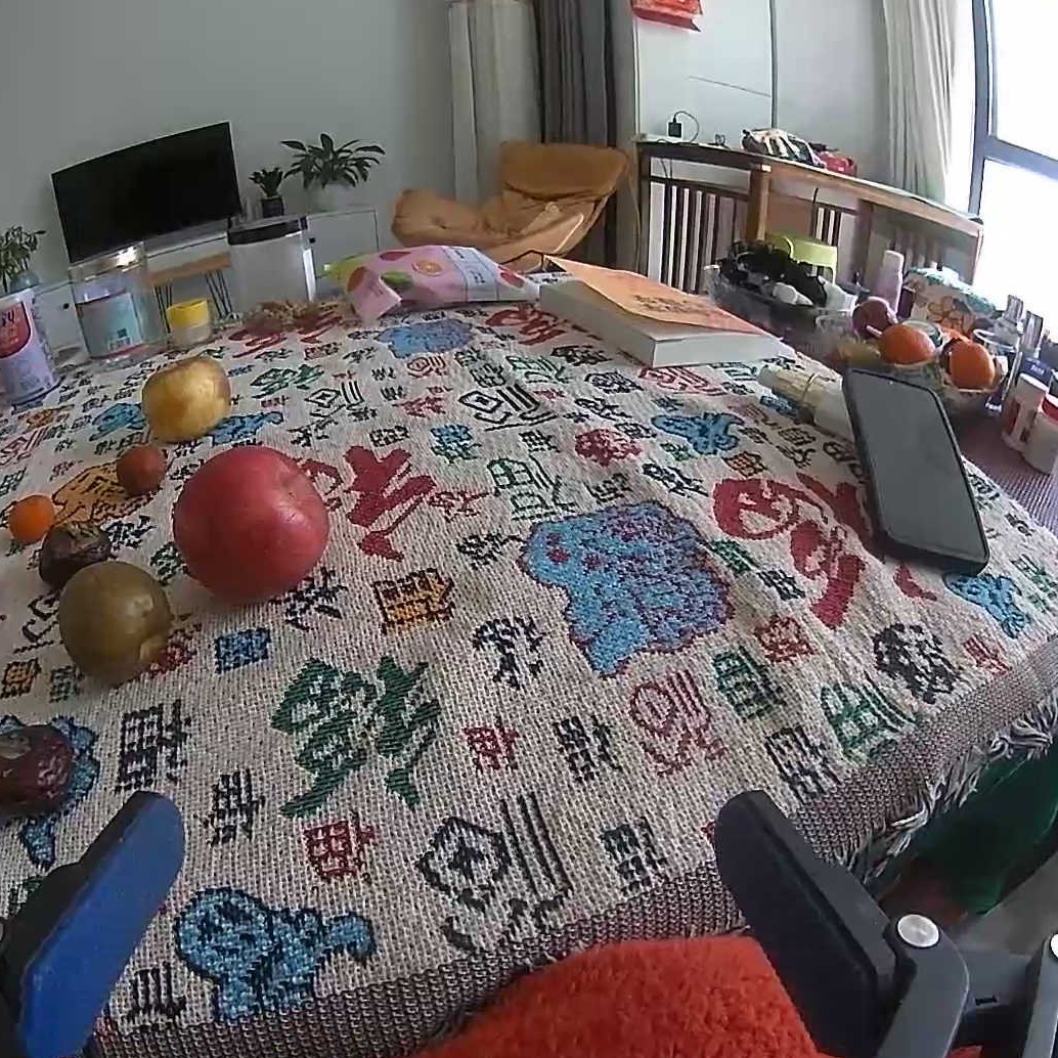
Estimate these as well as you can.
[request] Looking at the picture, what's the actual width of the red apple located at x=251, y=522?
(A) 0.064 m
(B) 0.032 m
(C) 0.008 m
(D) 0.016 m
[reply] (A) 0.064 m
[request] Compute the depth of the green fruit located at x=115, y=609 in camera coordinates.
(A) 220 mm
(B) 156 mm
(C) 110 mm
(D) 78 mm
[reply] (A) 220 mm
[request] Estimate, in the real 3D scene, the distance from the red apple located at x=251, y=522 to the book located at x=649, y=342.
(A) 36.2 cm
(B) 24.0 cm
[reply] (A) 36.2 cm
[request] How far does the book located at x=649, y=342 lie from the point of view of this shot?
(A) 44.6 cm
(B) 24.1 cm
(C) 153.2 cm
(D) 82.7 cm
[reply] (A) 44.6 cm
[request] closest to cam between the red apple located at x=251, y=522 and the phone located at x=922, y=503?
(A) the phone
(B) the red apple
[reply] (B) the red apple
